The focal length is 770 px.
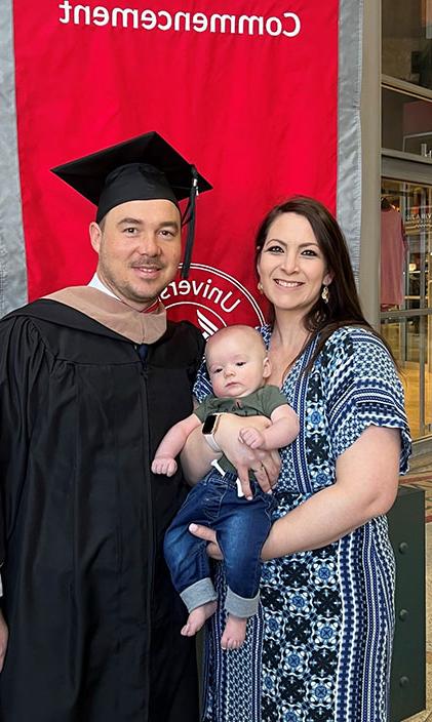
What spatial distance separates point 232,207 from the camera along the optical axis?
2.34 metres

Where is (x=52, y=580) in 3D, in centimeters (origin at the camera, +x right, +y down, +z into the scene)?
(-36, 49, 169)

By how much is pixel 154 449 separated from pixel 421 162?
15.8 ft

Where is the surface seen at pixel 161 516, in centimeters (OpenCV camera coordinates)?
(-13, 37, 180)

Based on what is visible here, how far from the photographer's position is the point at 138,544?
1750mm

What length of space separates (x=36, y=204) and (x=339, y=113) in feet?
3.23

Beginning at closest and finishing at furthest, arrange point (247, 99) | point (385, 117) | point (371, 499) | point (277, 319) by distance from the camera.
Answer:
point (371, 499)
point (277, 319)
point (247, 99)
point (385, 117)

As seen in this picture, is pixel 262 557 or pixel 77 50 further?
pixel 77 50

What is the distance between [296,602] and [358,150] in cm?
143

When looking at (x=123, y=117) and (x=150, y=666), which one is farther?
(x=123, y=117)

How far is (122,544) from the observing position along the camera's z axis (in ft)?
5.69

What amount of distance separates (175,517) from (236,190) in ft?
3.49

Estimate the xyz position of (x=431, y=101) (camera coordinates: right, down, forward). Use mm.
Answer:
(1817, -2193, 6453)

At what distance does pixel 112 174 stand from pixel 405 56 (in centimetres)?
511

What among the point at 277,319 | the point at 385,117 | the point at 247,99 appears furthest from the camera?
the point at 385,117

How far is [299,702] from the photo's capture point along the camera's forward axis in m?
1.72

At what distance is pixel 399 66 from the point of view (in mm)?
6176

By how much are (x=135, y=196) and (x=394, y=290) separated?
476cm

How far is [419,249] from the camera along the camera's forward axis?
6727mm

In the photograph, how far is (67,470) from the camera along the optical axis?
67.0 inches

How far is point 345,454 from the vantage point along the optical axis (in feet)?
5.27

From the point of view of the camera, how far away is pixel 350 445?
1.61 metres
